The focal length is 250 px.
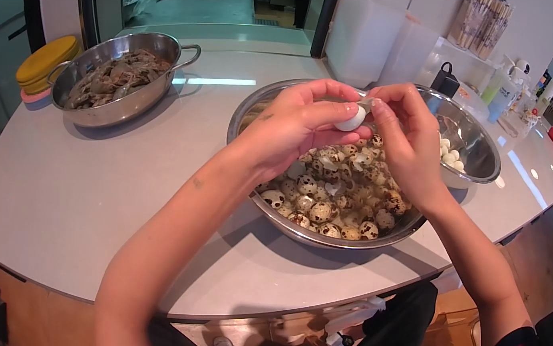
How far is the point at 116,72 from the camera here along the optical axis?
0.387 metres

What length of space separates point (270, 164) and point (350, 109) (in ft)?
0.272

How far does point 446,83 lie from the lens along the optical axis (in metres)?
0.468

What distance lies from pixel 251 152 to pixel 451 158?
46.8 cm

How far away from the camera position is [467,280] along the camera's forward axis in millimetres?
212

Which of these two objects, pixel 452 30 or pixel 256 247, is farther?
pixel 452 30

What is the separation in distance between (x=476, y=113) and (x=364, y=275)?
0.664 m

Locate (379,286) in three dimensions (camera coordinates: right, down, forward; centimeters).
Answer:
(12.9, 15.4, 28.1)

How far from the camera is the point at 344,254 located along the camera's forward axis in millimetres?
310

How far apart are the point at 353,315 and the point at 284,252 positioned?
0.386 meters

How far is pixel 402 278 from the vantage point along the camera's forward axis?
289 millimetres

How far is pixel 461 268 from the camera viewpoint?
0.708 feet

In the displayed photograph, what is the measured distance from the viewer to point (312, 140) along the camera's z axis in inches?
9.24

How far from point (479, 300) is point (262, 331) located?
0.885m

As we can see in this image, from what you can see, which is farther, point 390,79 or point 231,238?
point 390,79

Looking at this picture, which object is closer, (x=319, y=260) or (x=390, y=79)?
(x=319, y=260)

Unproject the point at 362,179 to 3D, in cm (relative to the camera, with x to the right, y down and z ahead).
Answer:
(12.1, 1.1, 33.0)

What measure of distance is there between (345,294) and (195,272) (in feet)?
0.605

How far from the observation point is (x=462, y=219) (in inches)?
7.60

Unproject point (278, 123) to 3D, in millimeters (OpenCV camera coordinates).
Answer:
(1, -38, 187)

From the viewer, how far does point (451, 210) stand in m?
0.196
